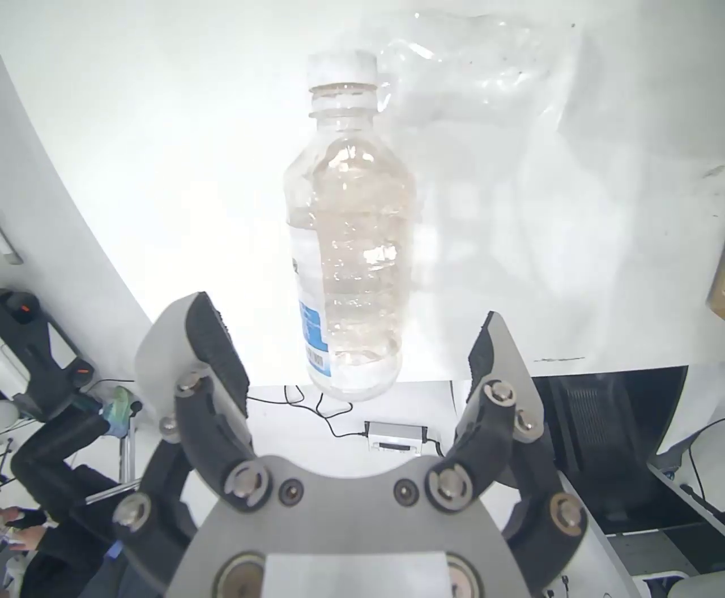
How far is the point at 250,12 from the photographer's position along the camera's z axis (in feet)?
0.421

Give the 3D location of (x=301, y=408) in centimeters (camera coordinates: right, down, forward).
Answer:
(-25.3, 51.7, 130.7)

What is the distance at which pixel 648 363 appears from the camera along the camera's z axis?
0.643 ft

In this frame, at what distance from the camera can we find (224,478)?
0.201ft

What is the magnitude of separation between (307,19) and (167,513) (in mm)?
207

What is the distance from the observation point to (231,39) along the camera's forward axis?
0.136 meters

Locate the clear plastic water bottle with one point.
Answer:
(345, 255)

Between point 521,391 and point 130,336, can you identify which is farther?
point 130,336

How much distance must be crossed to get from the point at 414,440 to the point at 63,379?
1757mm

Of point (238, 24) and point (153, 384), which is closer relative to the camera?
point (153, 384)

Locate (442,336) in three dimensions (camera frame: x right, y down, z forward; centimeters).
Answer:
(7.1, 2.8, 21.5)

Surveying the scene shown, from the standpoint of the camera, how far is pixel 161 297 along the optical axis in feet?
0.803

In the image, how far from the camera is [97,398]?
152.5 centimetres

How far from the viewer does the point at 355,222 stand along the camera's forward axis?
0.123 m

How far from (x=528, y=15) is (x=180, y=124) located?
0.651 feet

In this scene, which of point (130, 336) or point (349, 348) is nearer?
point (349, 348)

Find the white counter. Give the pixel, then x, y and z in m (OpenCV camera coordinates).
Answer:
(171, 141), at (-0.119, -0.105, 0.170)

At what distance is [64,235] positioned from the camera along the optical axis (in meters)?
0.971

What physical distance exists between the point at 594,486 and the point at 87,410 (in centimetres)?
213.6
